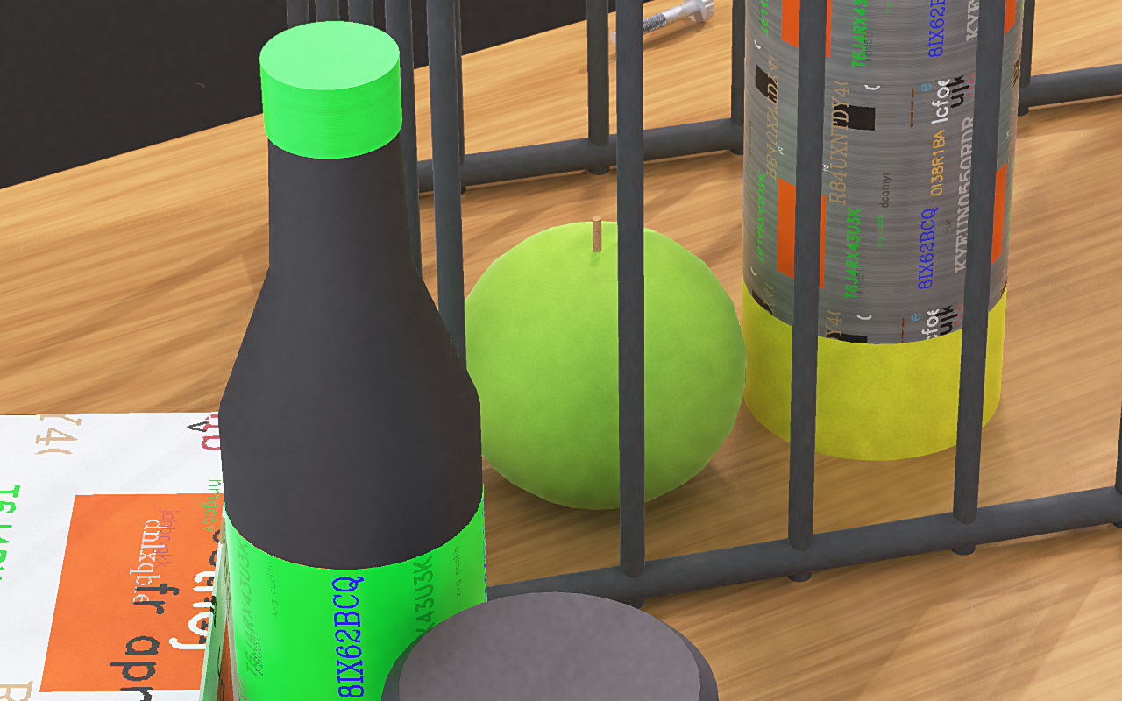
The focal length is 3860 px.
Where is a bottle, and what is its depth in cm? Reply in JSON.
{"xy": [344, 397], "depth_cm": 85.3}
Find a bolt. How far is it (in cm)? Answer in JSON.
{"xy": [677, 14], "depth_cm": 130.5}
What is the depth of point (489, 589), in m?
1.034
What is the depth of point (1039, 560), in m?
1.061
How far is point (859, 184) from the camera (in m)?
1.050
